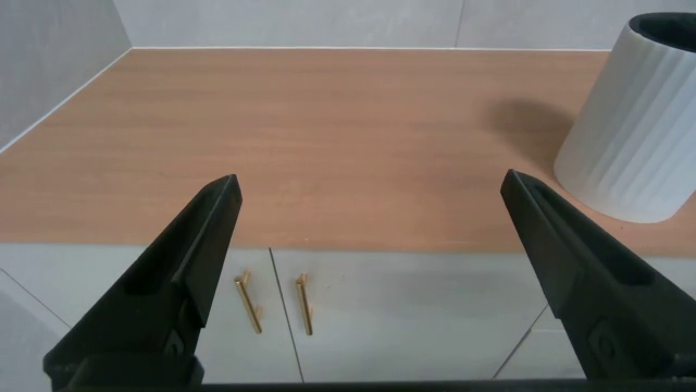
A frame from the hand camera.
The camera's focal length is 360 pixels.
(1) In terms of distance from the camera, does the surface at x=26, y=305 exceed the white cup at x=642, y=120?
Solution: yes
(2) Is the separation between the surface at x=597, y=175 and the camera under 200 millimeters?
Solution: no
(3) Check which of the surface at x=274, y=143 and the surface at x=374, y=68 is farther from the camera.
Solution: surface at x=374, y=68
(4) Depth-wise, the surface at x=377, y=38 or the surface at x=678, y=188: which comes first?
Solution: surface at x=678, y=188
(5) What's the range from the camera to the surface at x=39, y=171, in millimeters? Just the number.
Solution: 476
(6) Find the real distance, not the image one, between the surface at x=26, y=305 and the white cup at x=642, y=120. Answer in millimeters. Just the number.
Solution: 813
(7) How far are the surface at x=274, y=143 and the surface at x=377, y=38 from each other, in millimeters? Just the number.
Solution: 416
